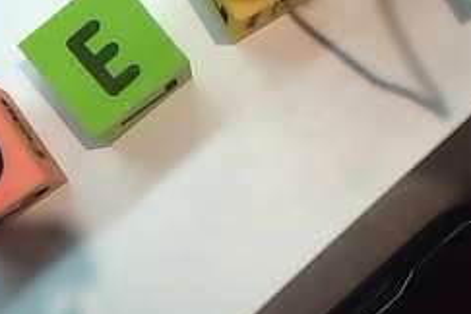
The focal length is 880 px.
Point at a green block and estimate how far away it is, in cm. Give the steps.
Location: (109, 61)
Edge pixels: (64, 8), (148, 110)
Span in pixels = sqrt((148 - 64)^2 + (110 - 8)^2) = 132 px
True span ≈ 5.4 cm
Distance from the camera = focal length * true span / span in pixels = 880 * 5.4 / 132 = 36.0 cm
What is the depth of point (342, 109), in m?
0.40
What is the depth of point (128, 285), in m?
0.39
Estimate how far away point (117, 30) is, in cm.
35.7
